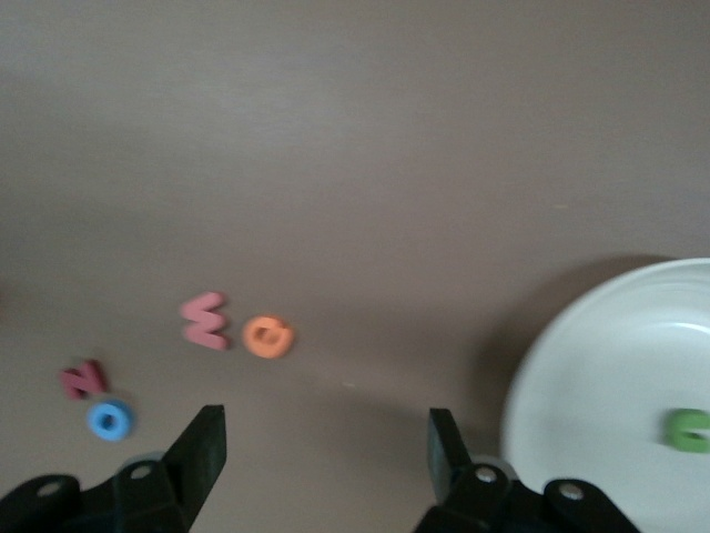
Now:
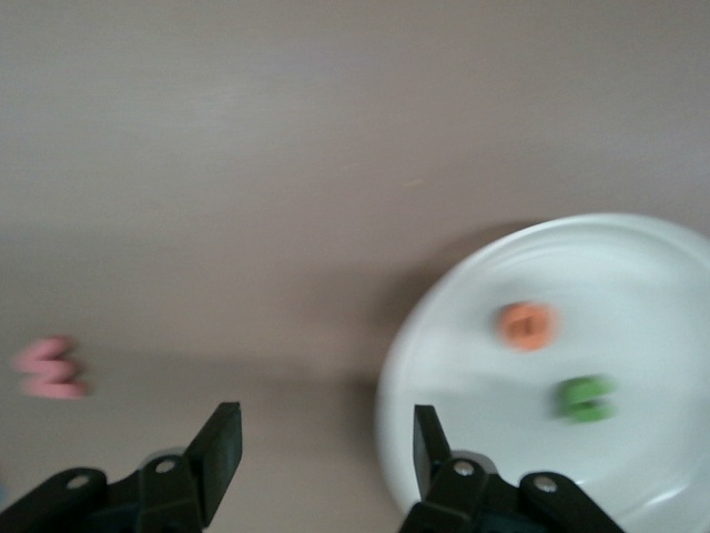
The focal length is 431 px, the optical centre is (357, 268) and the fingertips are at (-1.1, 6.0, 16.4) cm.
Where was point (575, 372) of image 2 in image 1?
[687, 404]
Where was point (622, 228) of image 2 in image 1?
out of view
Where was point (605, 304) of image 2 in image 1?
out of view
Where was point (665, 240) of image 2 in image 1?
out of view
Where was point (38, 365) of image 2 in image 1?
[200, 315]
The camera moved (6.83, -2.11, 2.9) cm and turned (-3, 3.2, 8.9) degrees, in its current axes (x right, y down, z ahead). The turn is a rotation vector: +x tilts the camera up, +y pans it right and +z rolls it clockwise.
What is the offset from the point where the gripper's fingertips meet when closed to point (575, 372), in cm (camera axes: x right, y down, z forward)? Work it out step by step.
Match in image 1: (687, 404)
Lens distortion: small
Corrected for the turn = (687, 404) rotated by (3, -3.2, -8.9) degrees = (661, 327)
Parallax in x = 661 - 575 = 86 px
Pixels from centre = 661 - 357 = 304 px
Depth = (focal length * move right - pixels from centre * move ahead) / parallax = (431 * 6.83 - 304 * 2.9) / 86 = (2943.73 - 881.6) / 86 = 2062.13 / 86 = 24.0 cm
Right of the camera = (x - centre x) * depth / focal length = (575 - 357) * 24.0 / 431 = 12.1 cm
Down from the camera = (y - centre y) * depth / focal length = (372 - 268) * 24.0 / 431 = 5.8 cm
Offset = (right, down, depth) - fingertips = (12.1, 5.8, 24.0) - (-1.1, 6.0, 16.4) = (13.2, -0.2, 7.6) cm
Would the fingertips close on that exact spot? no
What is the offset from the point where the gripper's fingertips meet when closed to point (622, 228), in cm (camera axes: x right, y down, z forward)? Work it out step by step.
Match in image 1: out of view, so can't triangulate
Depth ≈ 20.5 cm
Right of the camera ≈ 12.8 cm
Down from the camera ≈ -1.9 cm
Offset = (right, down, depth) - fingertips = (12.8, -1.9, 20.5) - (-1.1, 6.0, 16.4) = (13.9, -7.9, 4.1) cm
Would the fingertips close on that exact spot? no
